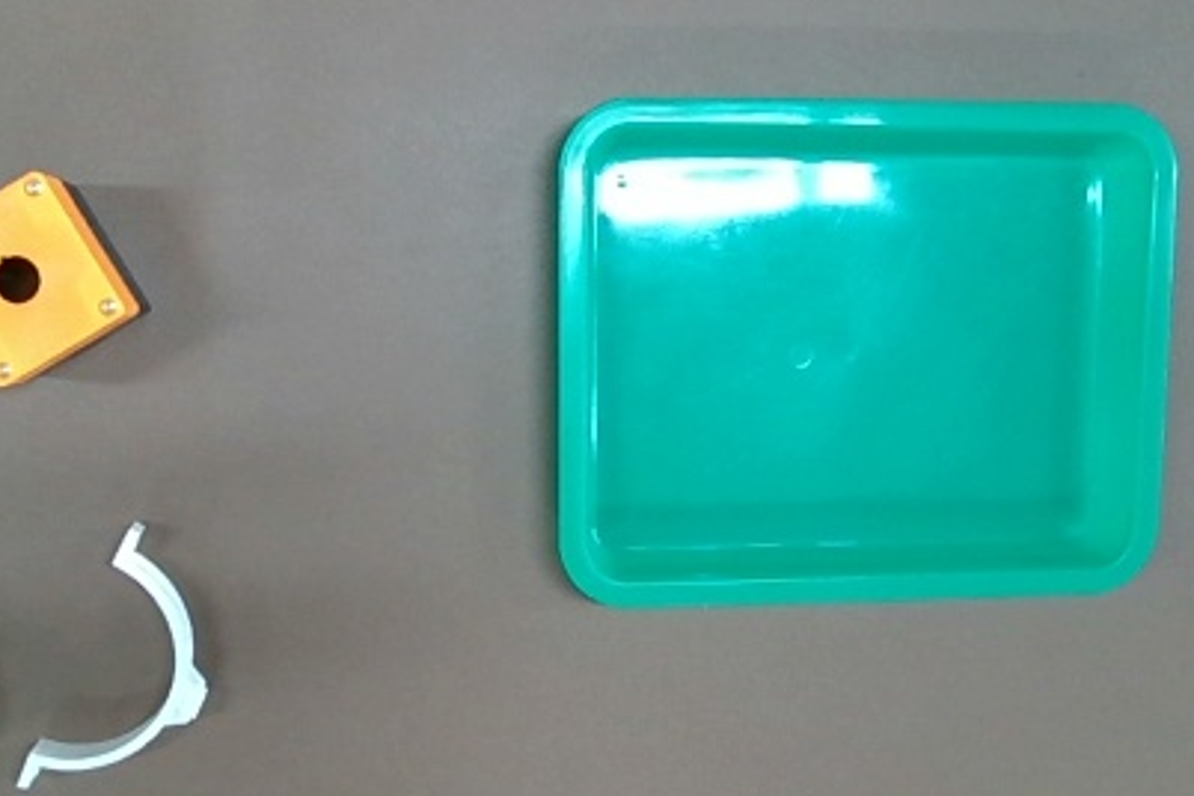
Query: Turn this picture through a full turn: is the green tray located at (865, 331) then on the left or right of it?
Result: Right
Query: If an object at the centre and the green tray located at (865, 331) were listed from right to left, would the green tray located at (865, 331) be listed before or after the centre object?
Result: Before
